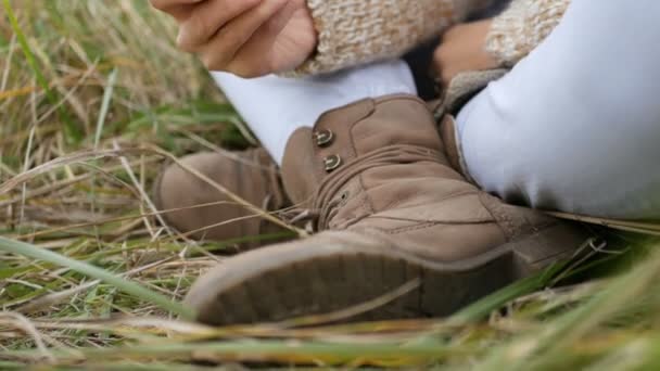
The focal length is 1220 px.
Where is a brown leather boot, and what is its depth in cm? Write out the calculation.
Position in the image: (381, 226)
Edge pixels: (192, 288), (580, 229)
Span in the image = √((580 − 192)² + (288 − 229)²) = 392 px
Physical span ≈ 26.5 cm
Depth = focal length × physical span ÷ span in the image = 1220 × 26.5 ÷ 392 = 82.5 cm
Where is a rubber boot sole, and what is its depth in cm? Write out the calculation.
Position in the image: (365, 279)
Edge pixels: (186, 298), (586, 240)
Span in the image = √((586 − 186)² + (298 − 240)²) = 404 px
Physical span ≈ 25.0 cm
Depth = focal length × physical span ÷ span in the image = 1220 × 25.0 ÷ 404 = 75.5 cm
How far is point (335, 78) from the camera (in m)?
1.001
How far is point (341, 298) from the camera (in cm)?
75.5
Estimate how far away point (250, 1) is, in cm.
89.2
